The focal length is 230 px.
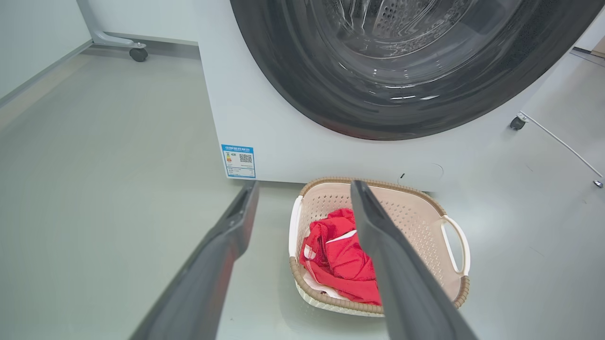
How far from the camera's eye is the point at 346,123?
1.355 ft

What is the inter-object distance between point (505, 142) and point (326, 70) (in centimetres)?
102.5

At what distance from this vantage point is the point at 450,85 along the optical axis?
0.387 meters

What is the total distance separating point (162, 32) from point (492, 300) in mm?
1529

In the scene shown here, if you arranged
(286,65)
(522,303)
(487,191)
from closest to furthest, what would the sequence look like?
(286,65) < (522,303) < (487,191)

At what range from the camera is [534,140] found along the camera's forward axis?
3.348ft

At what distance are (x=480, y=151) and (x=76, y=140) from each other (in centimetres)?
108.1

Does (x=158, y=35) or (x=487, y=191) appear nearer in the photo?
(x=487, y=191)

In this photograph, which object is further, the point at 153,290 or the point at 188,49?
the point at 188,49

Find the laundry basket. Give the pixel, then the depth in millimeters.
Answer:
[416, 222], 495 millimeters

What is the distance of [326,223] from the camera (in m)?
0.477

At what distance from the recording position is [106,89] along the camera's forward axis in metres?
0.818

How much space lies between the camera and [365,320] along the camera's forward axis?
445 millimetres

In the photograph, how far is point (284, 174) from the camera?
0.582 metres

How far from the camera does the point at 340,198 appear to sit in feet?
1.644

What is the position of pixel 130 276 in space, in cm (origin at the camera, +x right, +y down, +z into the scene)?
(-33.8, 19.1, 43.4)

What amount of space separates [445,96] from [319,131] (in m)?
0.235

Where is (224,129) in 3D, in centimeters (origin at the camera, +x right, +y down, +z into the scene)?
(-16.6, -10.6, 48.0)
